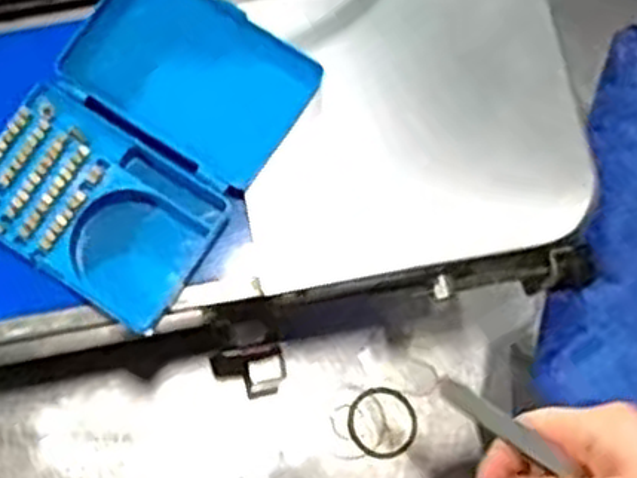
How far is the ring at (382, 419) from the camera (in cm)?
56.8
